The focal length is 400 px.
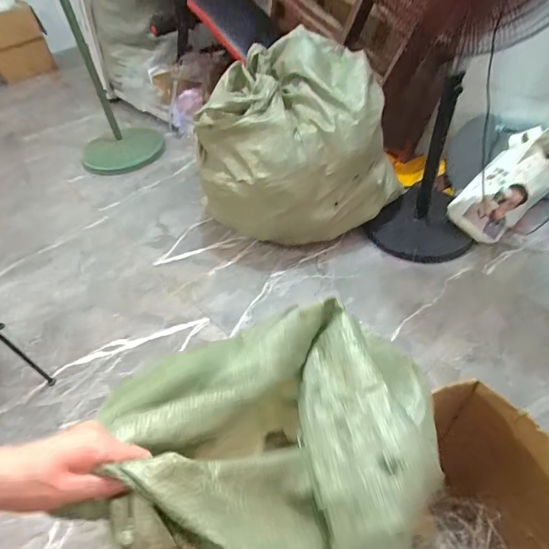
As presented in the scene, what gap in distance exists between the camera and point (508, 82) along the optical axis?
1.387 m

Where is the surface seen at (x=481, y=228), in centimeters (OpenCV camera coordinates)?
(74.6, -16.5, 145.5)

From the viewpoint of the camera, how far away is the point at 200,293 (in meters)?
1.464

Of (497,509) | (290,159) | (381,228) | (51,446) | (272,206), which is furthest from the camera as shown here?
(381,228)

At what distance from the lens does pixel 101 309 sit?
4.737 ft

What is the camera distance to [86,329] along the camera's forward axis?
1427 millimetres

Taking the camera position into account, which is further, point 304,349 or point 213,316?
point 213,316

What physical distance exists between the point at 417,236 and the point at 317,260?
406mm

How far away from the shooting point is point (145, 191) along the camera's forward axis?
76.07 inches

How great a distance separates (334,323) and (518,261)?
43.53 inches

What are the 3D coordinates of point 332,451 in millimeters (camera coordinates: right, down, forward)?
(72, 221, 505)

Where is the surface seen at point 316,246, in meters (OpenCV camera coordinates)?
(0.158, -0.107, 1.524)

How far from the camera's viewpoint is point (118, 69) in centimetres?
245.6

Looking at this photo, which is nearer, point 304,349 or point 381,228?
point 304,349

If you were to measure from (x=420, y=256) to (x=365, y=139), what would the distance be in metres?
0.467

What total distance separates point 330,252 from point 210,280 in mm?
466

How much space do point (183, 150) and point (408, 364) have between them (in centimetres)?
188.3

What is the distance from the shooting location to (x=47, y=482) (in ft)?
0.970

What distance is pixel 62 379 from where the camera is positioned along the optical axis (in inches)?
49.35

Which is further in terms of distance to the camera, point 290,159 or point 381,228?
point 381,228

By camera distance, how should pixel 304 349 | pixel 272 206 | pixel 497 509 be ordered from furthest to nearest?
pixel 272 206 → pixel 497 509 → pixel 304 349

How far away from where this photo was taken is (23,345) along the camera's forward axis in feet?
4.514

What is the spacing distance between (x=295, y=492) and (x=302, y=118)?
3.953ft
